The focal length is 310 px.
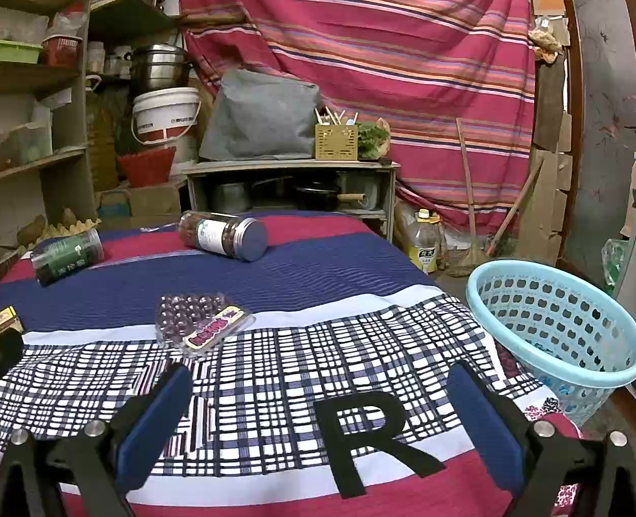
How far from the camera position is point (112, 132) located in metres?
1.028

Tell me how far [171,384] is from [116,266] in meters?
0.432

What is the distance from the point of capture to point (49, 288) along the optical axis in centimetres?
35.4

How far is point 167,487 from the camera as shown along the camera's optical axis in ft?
0.435

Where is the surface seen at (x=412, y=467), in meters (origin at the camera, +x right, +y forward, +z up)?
(0.057, 0.152, -0.126)

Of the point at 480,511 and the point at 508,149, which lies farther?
the point at 508,149

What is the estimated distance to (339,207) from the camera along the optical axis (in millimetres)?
1210

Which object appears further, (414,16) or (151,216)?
(414,16)

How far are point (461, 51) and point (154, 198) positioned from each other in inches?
63.16

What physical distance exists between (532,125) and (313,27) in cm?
133.1

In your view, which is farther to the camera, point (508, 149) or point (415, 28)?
point (508, 149)

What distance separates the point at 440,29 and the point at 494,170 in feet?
2.744

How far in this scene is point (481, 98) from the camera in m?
1.379

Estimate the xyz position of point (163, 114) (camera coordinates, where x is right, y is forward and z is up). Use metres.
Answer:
(-0.633, 1.072, 0.598)

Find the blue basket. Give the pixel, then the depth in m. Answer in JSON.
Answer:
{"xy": [555, 328], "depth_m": 0.370}

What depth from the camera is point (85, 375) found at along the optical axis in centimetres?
21.4

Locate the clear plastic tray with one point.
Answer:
(201, 322)

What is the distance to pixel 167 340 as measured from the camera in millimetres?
261

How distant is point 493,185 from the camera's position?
1.542 meters
